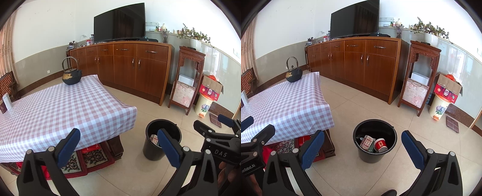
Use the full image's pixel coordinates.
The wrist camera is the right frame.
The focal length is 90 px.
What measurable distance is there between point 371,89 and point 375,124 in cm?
70.0

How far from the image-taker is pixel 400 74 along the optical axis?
3.309ft

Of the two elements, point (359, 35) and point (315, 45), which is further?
point (315, 45)

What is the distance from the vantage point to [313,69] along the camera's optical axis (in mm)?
2046

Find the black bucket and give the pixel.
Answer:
(361, 152)

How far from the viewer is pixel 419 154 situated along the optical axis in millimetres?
64

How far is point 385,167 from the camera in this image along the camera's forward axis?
519 mm

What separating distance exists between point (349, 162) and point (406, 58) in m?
1.29

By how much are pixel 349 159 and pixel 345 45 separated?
133.4 centimetres

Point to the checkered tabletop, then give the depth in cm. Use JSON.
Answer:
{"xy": [286, 99], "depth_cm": 35.5}

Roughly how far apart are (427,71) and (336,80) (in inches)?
58.71

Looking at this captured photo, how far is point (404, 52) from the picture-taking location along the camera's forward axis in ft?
2.81

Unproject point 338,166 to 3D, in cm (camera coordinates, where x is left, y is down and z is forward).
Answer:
(16.4, 43.4, 51.6)

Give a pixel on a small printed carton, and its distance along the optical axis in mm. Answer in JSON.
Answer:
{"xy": [366, 142], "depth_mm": 546}

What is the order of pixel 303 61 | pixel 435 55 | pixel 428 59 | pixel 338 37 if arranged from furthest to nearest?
pixel 303 61 → pixel 338 37 → pixel 428 59 → pixel 435 55

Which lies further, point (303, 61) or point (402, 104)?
point (303, 61)

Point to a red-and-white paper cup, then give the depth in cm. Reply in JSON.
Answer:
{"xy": [380, 145], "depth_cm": 47.9}

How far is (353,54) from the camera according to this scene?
1.11m

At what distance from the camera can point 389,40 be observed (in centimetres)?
74.1

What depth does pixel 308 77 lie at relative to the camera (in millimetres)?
577

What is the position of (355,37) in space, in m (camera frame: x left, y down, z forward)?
(0.089, -0.838, 0.946)
